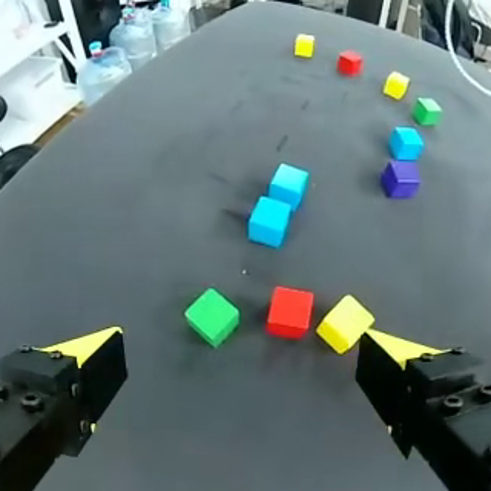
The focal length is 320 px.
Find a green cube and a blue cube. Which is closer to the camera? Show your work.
Green cube: pixel (214, 316), depth ~ 23.0 cm
Blue cube: pixel (272, 215), depth ~ 28.4 cm
Depths: 23.0 < 28.4
Closer to the camera: green cube
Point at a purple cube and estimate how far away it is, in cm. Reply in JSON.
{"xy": [401, 177], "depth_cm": 31.1}
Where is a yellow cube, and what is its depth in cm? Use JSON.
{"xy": [350, 319], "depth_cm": 22.5}
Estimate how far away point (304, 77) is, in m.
0.479
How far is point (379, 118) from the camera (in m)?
0.418
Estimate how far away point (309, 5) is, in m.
2.618
